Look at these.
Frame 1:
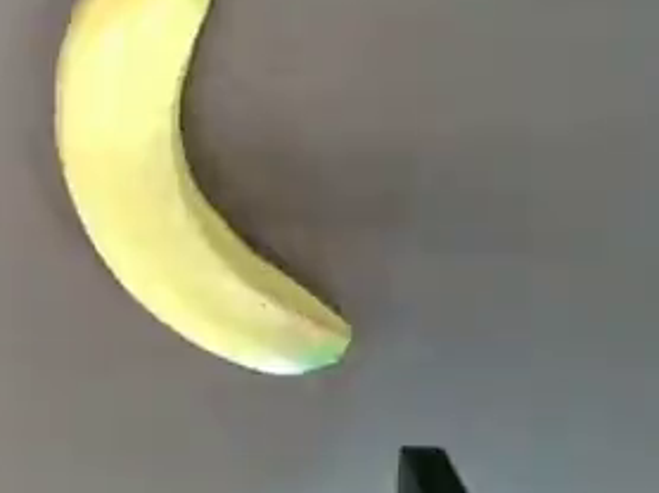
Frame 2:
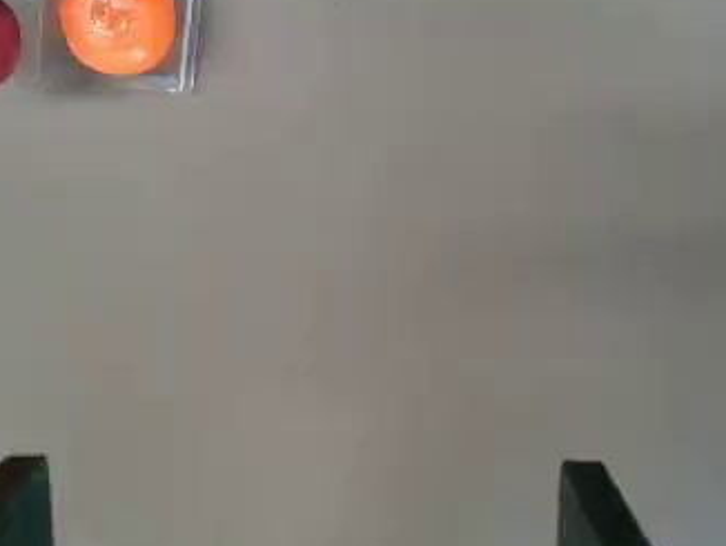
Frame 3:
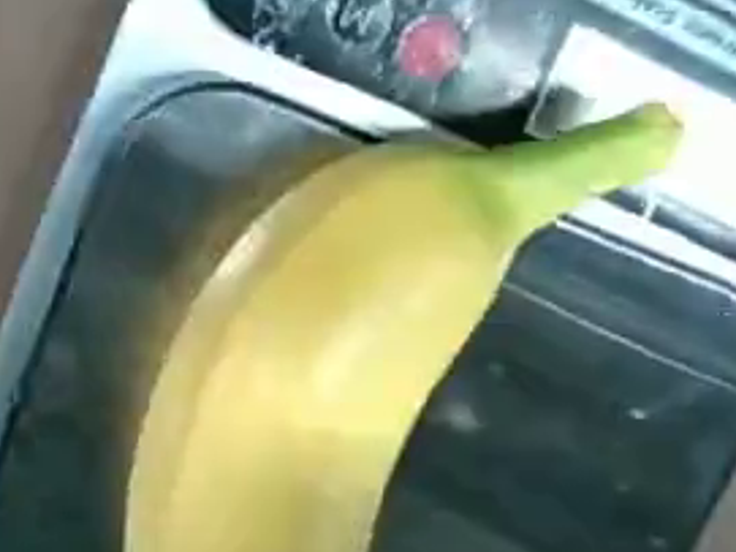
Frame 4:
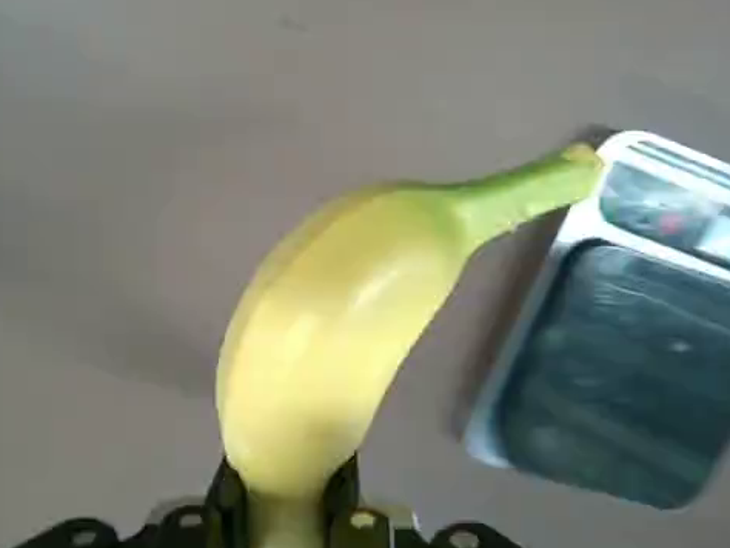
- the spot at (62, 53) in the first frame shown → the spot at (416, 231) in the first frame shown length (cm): 14.1
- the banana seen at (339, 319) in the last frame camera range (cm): 11.9
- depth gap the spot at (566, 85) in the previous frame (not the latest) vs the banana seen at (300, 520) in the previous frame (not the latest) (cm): 3.8
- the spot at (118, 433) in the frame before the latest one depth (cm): 19.8
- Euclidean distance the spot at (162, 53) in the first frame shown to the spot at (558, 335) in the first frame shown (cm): 19.0
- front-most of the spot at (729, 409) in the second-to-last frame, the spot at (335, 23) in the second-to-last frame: spot at (335, 23) in the second-to-last frame
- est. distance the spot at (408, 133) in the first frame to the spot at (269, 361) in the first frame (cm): 9.6
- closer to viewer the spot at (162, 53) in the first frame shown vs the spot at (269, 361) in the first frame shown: spot at (162, 53) in the first frame shown
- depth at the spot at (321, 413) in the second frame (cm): 69.5
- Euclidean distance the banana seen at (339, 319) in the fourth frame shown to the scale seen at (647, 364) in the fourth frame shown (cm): 28.4
